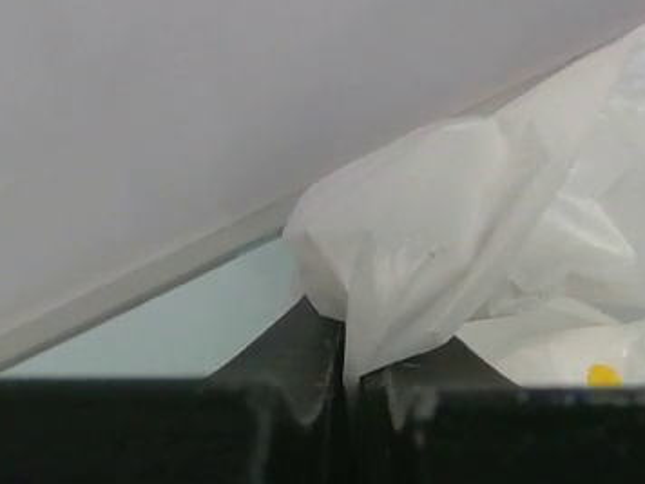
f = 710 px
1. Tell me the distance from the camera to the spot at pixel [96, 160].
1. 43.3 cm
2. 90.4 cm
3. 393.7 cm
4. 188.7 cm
1. 43.3 cm
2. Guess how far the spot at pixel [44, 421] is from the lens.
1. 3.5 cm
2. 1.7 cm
1. 3.5 cm
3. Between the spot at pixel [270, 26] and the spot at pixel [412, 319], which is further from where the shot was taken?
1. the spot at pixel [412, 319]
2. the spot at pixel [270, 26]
2. the spot at pixel [270, 26]
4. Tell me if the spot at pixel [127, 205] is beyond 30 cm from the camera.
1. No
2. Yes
2. Yes
